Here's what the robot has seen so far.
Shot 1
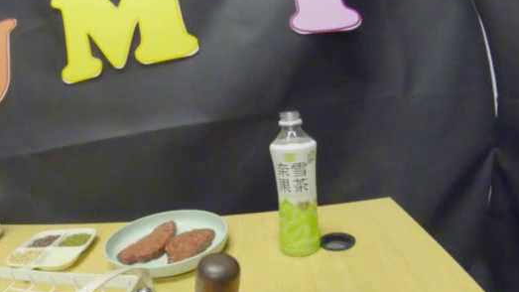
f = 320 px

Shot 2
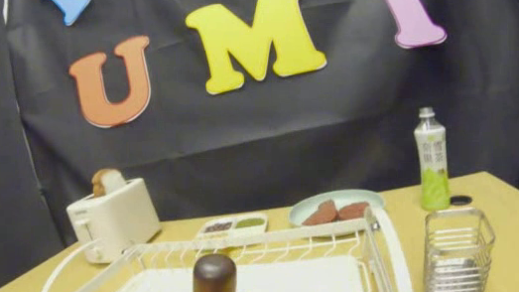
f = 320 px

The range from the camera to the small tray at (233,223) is seventy-two centimetres.
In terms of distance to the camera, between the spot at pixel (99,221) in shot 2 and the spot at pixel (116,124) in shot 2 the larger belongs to the spot at pixel (116,124) in shot 2.
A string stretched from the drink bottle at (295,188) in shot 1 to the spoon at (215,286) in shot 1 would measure twenty-nine centimetres.
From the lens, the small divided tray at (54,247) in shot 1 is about forty-six centimetres away.
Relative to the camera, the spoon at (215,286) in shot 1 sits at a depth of nine centimetres.
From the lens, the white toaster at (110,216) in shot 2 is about sixty centimetres away.
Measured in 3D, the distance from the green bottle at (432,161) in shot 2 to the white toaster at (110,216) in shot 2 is sixty-four centimetres.
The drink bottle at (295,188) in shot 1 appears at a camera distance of thirty-eight centimetres.
